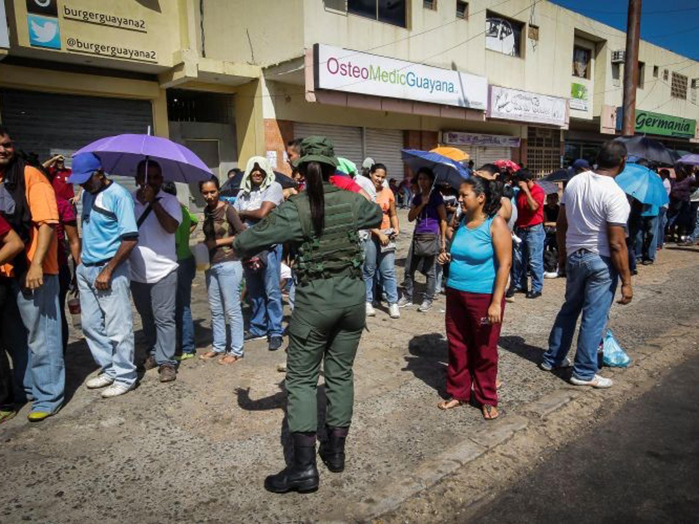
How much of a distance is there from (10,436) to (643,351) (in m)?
5.41

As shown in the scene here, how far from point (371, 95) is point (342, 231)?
12.0 m

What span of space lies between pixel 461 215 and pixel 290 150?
200 cm

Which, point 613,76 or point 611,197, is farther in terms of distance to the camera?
point 613,76

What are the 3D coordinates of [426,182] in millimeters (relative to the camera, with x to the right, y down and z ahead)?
(933, -970, 6180)

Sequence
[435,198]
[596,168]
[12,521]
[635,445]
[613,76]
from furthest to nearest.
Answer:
[613,76] → [435,198] → [596,168] → [635,445] → [12,521]

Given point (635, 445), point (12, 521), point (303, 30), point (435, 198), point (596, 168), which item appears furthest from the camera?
point (303, 30)

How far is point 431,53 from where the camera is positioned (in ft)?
53.3

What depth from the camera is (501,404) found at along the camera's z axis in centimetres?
388

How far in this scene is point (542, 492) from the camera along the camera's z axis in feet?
9.57

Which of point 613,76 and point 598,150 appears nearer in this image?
point 598,150

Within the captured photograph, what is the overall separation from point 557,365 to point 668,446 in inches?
46.6

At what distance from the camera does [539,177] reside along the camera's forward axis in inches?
990

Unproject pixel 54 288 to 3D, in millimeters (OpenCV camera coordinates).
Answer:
(-2171, 192, 3752)

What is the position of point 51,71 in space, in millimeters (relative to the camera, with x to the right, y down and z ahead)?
(-6590, -4216, 11258)

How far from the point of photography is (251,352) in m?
4.99

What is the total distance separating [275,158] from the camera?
14102 mm

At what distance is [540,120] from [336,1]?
416 inches

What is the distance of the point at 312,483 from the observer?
2.76 meters

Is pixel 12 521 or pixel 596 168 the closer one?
pixel 12 521

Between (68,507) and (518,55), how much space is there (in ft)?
70.7

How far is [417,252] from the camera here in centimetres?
635

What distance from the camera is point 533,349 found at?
5.09 meters
